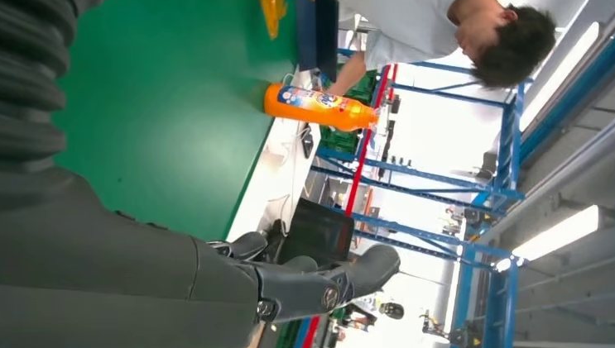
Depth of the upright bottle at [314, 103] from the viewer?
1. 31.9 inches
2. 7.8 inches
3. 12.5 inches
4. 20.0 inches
1.
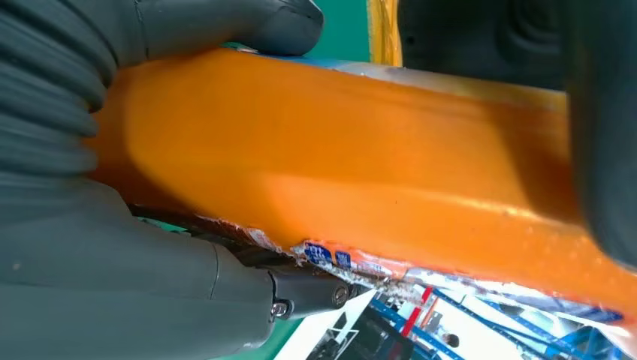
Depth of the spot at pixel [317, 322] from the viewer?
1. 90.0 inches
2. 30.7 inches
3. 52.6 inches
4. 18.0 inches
2.
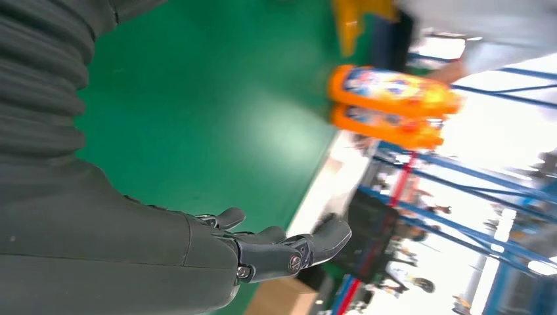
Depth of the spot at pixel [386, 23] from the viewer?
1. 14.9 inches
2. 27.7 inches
2.
